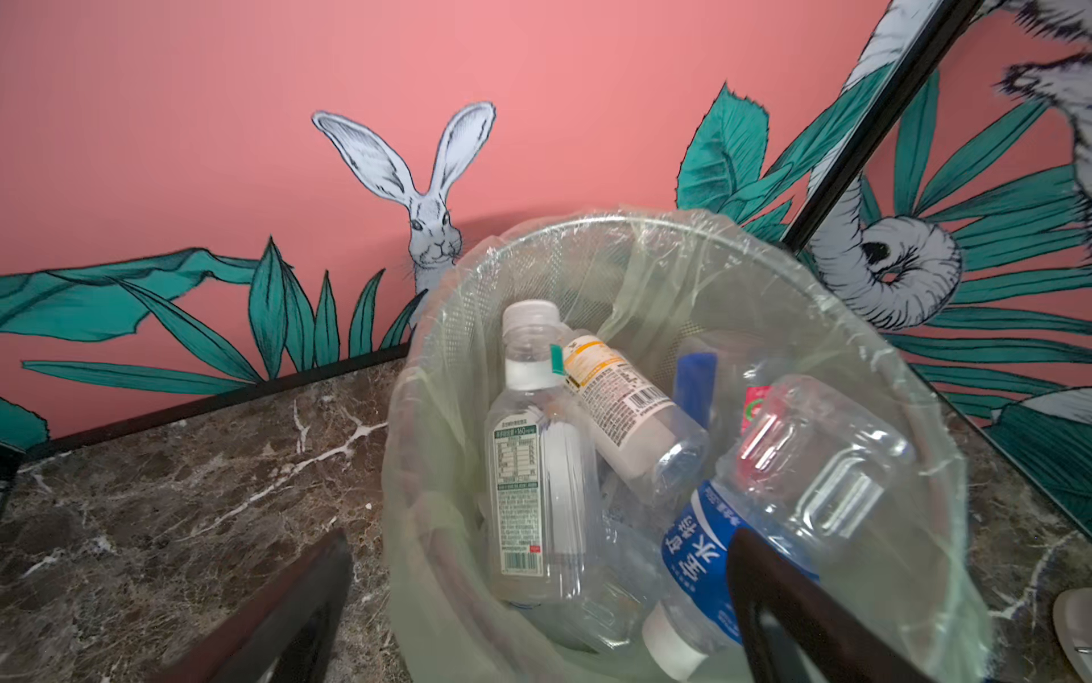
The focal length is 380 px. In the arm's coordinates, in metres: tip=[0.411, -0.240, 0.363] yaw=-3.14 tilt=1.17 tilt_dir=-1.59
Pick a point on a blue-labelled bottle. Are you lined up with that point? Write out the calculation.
Blue-labelled bottle: pixel (703, 562)
Going straight down, the gripper lands at: (513, 644)
Offset right in the picture ≈ 0.089 m
Offset up in the picture ≈ 0.016 m
Picture right, in the arm's axes = (cos(yaw), sin(yaw)) = (cos(-3.14), sin(-3.14)) = (-1.000, -0.002)
Picture up, in the arm's axes = (-sin(yaw), cos(yaw)) = (0.002, -1.000)
Move = offset right · picture right + offset up · picture up = 0.089 · (-1.000, -0.002) + 0.016 · (0.002, -1.000) = (-0.089, -0.016) m
New position = tip + move = (0.411, -0.240) + (-0.089, -0.016) = (0.322, -0.256) m
Length of the move = √((-0.089)² + (-0.016)²) = 0.090 m
Lined up (within 0.02 m)? 0.090 ≥ 0.02, so no
